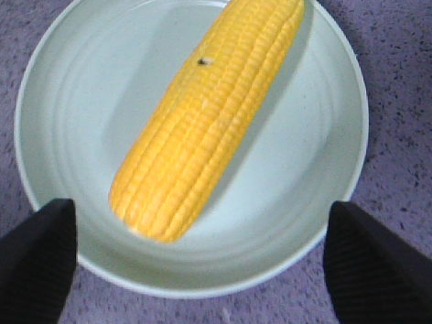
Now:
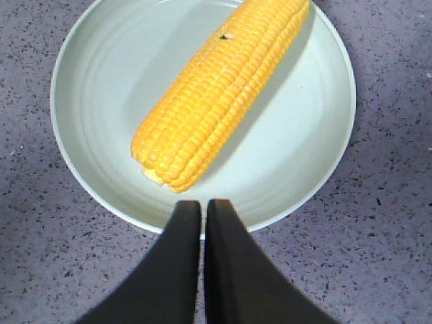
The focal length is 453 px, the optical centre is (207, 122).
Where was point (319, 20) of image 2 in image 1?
[319, 16]
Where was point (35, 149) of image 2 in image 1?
[12, 195]
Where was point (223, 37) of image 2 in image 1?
[202, 61]
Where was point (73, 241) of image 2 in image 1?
hidden
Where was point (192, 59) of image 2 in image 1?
[169, 88]
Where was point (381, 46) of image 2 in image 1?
[397, 34]
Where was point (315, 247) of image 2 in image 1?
hidden
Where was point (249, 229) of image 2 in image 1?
[251, 283]
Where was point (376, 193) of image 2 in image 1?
[399, 216]
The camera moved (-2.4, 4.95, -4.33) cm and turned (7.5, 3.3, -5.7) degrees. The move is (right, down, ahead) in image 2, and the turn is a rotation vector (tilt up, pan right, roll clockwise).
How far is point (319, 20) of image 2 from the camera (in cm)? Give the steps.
In image 1: (319, 16)
Lens distortion: small
With the camera's turn undone = (319, 16) rotated by (-7.5, -3.3, 5.7) degrees = (296, 88)
Shift in y = 88 − 20 = 68 px
Pixels from centre = 88 − 122 = -34 px
Depth = (focal length × move down − pixels from centre × move ahead) ÷ shift = (453 × 4.95 − (-34) × (-4.33)) ÷ 68 = (2242.35 − 147.22) ÷ 68 = 2095.13 ÷ 68 = 30.8 cm
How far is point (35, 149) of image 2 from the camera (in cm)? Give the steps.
In image 1: (12, 195)
Lens distortion: small
With the camera's turn undone = (12, 195) rotated by (-7.5, -3.3, 5.7) degrees = (-36, 238)
Shift in y = 238 − 149 = 89 px
Pixels from centre = 238 − 122 = 116 px
Depth = (focal length × move down − pixels from centre × move ahead) ÷ shift = (453 × 4.95 − 116 × (-4.33)) ÷ 89 = (2242.35 − (-502.28)) ÷ 89 = 2744.63 ÷ 89 = 30.8 cm
